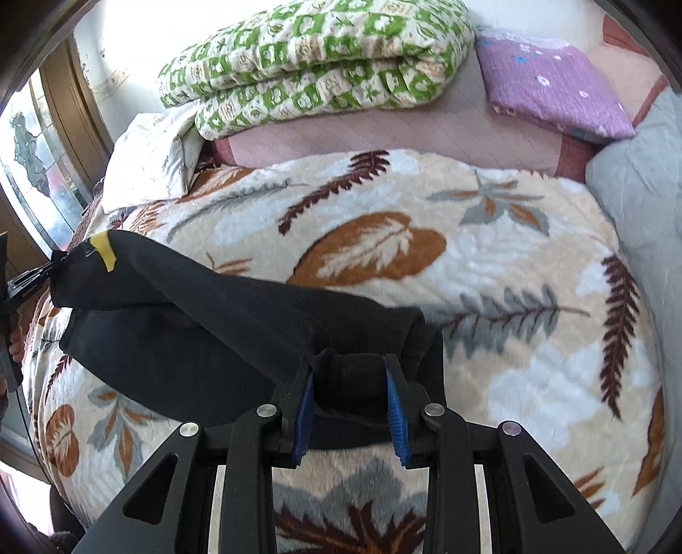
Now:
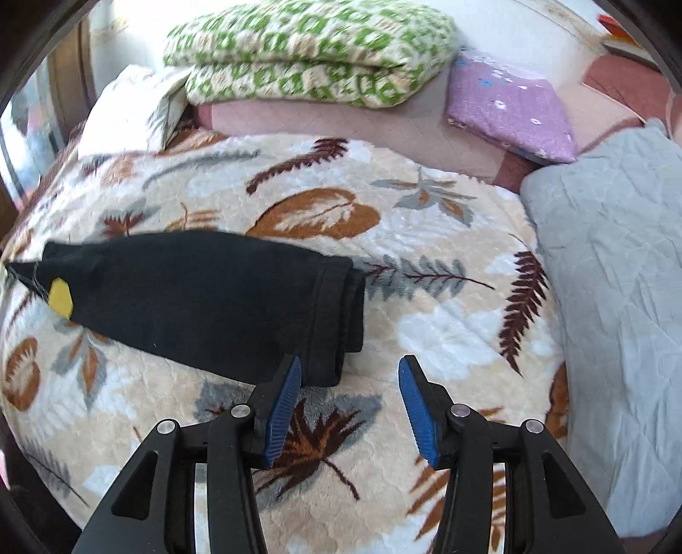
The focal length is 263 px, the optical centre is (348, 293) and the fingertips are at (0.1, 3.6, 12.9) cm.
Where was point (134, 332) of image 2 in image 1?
[171, 401]
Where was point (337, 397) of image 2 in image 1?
[414, 495]
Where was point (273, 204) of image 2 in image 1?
[313, 243]
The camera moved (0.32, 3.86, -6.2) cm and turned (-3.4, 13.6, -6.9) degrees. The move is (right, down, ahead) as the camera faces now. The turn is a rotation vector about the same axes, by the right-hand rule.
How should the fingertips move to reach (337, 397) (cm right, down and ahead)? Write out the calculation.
In image 1: (414, 495)
Lens distortion: too large to triangulate
Depth: about 20.0 cm
Right of the camera: about -0.8 cm
Down from the camera: about 8.4 cm
From the fingertips = (right, down, depth) - fingertips = (-0.8, 8.4, 20.0) - (0.1, 3.6, 12.9) = (-0.9, 4.8, 7.1) cm
Is that point where the fingertips would close? no
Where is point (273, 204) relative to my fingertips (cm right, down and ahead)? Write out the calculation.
In image 1: (313, 243)
Lens distortion: too large to triangulate
Depth: about 32.2 cm
Right of the camera: about -9.8 cm
Down from the camera: about -11.7 cm
From the fingertips = (right, down, depth) - fingertips = (-9.8, -11.7, 32.2) - (0.1, 3.6, 12.9) = (-9.9, -15.3, 19.3) cm
Is that point where the fingertips would close? no
